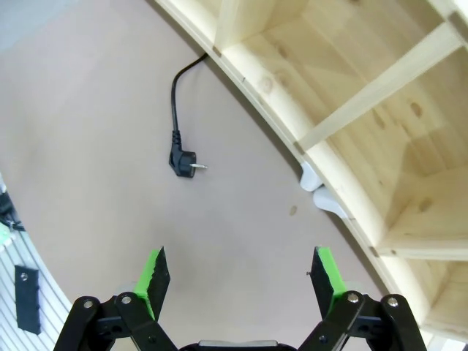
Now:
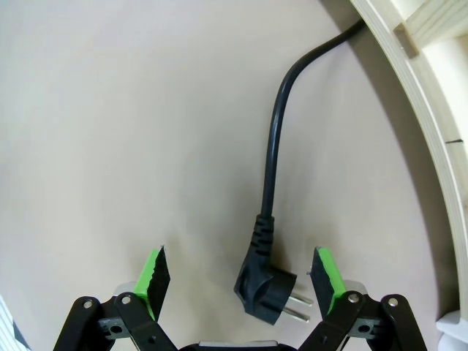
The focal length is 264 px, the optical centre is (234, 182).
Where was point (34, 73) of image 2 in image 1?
[50, 96]
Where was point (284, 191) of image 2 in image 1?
[182, 125]
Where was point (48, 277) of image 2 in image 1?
[65, 200]
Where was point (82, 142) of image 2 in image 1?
[86, 123]
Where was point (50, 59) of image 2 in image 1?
[60, 88]
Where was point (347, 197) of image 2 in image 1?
[211, 122]
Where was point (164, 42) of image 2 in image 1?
[121, 75]
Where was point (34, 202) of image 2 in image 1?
[56, 159]
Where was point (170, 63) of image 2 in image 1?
[125, 84]
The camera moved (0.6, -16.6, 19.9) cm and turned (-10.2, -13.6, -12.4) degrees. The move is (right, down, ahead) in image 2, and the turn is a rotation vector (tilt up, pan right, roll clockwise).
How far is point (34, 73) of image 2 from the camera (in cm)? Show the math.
Same point in image 1: (50, 96)
Lens distortion: too large to triangulate
Estimated depth ~ 18.1 cm
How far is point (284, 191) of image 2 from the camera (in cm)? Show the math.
Same point in image 1: (182, 125)
Lens distortion: small
Corrected for the turn = (182, 125) rotated by (10.2, 13.6, 12.4) degrees = (263, 71)
Shift in y = 71 - 191 = -120 px
Pixels from centre = 71 - 182 = -111 px
Depth = (focal length * move down - pixels from centre * move ahead) / shift = (264 * (-16.6) - (-111) * 19.9) / (-120) = (-4382.4 - (-2208.9)) / (-120) = -2173.5 / (-120) = 18.1 cm
